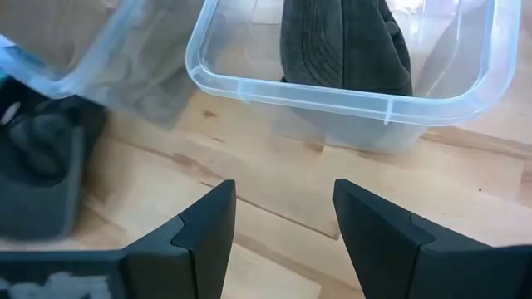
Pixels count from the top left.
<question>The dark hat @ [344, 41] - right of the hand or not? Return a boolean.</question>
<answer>true</answer>
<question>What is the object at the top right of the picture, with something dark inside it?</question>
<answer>It is a clear, open storage container with rounded corners.</answer>
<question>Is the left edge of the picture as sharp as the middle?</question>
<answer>No, the things along the left edge look blurry while the middle is sharper.</answer>
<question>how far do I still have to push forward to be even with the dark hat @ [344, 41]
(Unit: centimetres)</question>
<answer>~13.2 cm</answer>
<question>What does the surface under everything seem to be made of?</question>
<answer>It seems to be made of light-coloured wood with visible grain.</answer>
